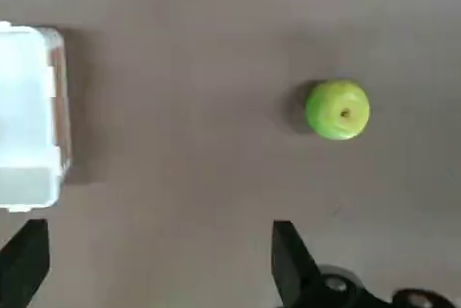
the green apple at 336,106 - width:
8.1 centimeters.
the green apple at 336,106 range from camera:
49.6 centimeters.
